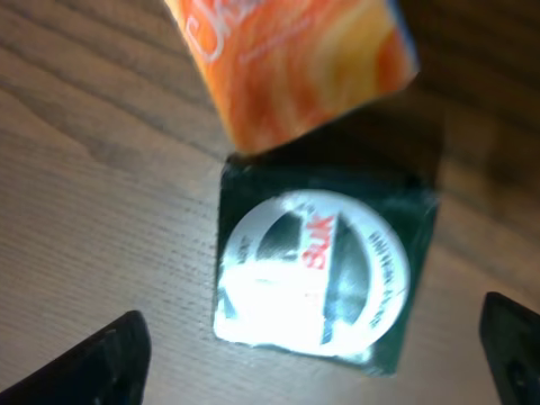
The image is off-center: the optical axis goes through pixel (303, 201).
How far and in which direction is the dark green packet from the gripper's fingertips? Give it as x, y, z in inches using camera axes x right, y down, z forward.
(0.3, -1.0, 0.5)
